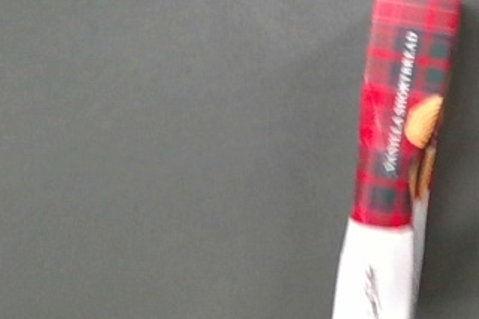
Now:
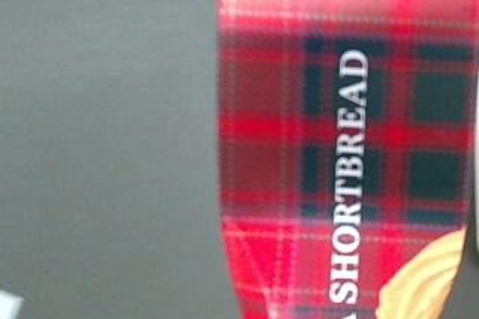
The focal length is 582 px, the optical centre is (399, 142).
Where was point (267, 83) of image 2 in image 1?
moved
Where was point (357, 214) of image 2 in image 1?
moved
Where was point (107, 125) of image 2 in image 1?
out of view
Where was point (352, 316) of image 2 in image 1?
moved
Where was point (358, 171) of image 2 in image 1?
moved
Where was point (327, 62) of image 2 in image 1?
moved
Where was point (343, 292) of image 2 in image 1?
moved
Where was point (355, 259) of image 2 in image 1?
moved
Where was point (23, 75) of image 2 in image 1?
out of view
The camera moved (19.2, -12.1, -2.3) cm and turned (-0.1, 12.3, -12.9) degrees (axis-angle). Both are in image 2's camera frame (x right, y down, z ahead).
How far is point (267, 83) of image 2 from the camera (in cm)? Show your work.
In image 1: it moved, so can't triangulate
Estimated depth ≈ 9.3 cm
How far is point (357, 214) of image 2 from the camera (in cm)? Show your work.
In image 1: it moved, so can't triangulate
Estimated depth ≈ 9.7 cm
